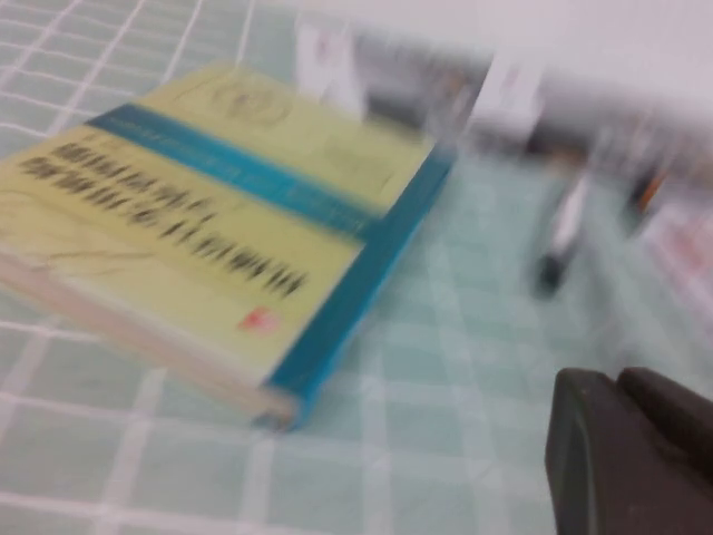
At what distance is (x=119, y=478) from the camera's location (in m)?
0.246

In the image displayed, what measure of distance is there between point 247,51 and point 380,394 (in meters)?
0.420

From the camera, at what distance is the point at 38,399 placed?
10.30 inches

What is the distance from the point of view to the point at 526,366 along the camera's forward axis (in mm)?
378

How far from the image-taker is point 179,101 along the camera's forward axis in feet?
1.476

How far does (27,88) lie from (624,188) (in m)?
0.465

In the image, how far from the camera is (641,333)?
44.4cm

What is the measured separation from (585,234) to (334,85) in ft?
0.842

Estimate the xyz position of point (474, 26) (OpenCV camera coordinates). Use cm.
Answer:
(13.4, -27.0, 73.4)

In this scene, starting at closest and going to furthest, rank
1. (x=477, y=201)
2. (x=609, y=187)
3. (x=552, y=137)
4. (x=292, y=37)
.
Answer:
(x=477, y=201) → (x=609, y=187) → (x=552, y=137) → (x=292, y=37)

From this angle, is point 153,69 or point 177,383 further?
point 153,69

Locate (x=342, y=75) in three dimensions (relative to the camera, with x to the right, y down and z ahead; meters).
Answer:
(-0.007, -0.189, 0.638)

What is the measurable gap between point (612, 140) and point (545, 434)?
0.430 metres

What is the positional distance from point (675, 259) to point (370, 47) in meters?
0.384

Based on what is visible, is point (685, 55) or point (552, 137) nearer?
point (552, 137)

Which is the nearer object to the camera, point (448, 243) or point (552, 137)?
point (448, 243)

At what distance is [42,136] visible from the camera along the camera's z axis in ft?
1.357

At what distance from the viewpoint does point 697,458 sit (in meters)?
0.082

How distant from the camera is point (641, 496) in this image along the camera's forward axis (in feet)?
0.231

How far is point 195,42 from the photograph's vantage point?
0.612 meters

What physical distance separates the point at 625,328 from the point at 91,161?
0.341 meters

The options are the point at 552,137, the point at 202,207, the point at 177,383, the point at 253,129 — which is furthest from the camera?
the point at 552,137

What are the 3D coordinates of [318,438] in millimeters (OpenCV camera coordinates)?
(-14, 70, 290)
